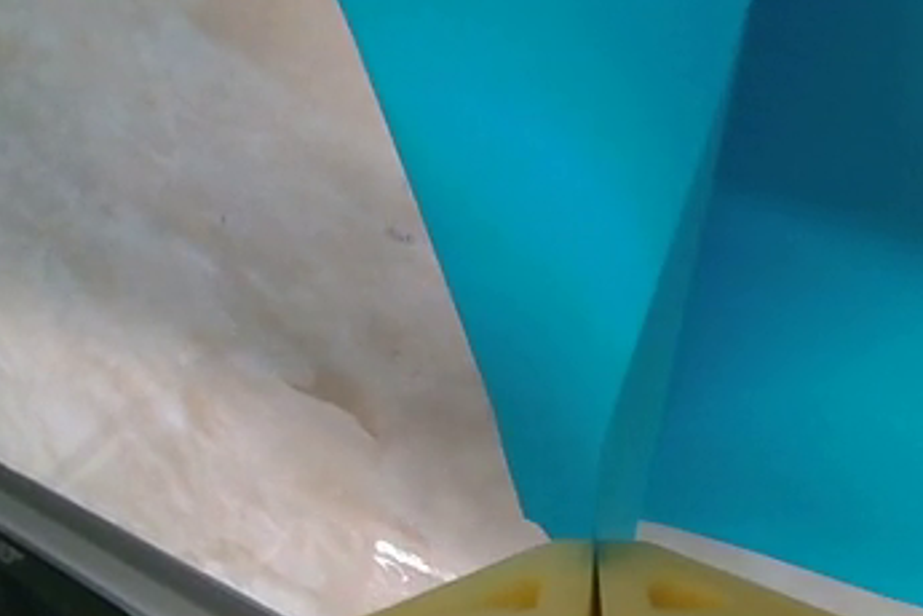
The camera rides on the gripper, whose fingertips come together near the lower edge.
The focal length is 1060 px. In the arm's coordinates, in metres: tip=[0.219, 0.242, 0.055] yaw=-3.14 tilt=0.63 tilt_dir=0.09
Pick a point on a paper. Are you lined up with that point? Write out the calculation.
Paper: at (763, 287)
Going straight down, the gripper lands at: (828, 329)
Gap right in the image ≈ -0.008 m
Gap up in the image ≈ 0.002 m
Image right, in the arm's axes = (cos(yaw), sin(yaw)) = (cos(-3.14), sin(-3.14)) = (-1.000, -0.002)
Image up, in the arm's axes = (-sin(yaw), cos(yaw)) = (0.002, -1.000)
Move = gap right · image right + gap up · image up = -0.008 · (-1.000, -0.002) + 0.002 · (0.002, -1.000) = (0.008, -0.002) m
Goal = tip + move = (0.219, 0.242) + (0.008, -0.002) = (0.227, 0.240) m
Distance to move = √(0.008² + (-0.002)²) = 0.008 m
Lined up (within 0.02 m)? 0.008 < 0.02, so yes
